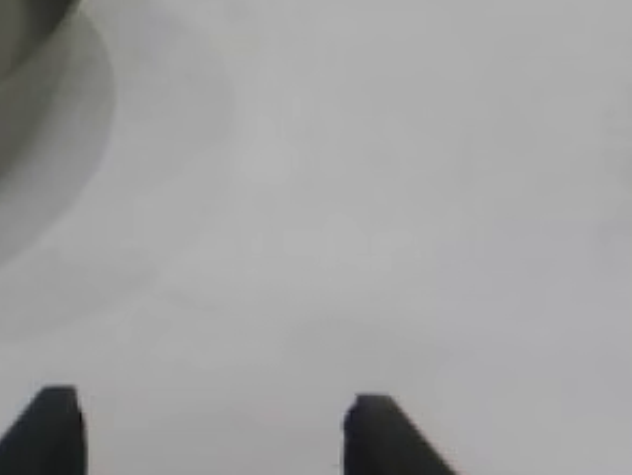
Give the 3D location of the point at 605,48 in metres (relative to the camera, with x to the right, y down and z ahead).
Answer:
(0.124, -0.082, 0.486)

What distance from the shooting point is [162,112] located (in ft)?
1.471

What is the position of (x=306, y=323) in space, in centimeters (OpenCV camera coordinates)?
(-0.4, 3.0, 38.9)

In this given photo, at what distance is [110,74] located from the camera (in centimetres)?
46.1

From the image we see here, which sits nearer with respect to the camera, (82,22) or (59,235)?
(59,235)

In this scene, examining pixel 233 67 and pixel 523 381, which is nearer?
pixel 523 381

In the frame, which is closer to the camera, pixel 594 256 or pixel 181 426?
pixel 181 426

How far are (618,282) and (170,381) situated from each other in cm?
16.4

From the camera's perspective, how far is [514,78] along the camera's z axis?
1.548 ft

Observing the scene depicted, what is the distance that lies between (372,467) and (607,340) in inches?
11.89

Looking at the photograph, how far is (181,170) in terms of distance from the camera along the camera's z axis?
1.407 feet

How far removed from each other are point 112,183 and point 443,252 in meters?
0.129

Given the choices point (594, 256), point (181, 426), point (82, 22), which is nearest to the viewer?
point (181, 426)

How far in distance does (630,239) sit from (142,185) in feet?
0.603

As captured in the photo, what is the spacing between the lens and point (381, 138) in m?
0.446

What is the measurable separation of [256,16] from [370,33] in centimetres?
5.1

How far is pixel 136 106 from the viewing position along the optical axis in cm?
45.0

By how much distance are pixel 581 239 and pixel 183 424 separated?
0.538 ft

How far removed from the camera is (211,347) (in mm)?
380

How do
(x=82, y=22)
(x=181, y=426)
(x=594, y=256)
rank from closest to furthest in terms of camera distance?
(x=181, y=426), (x=594, y=256), (x=82, y=22)

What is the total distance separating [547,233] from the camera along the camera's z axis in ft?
1.380

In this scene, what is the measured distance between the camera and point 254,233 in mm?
412

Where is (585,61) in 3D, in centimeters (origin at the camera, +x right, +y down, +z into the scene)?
(11.5, -7.6, 48.1)
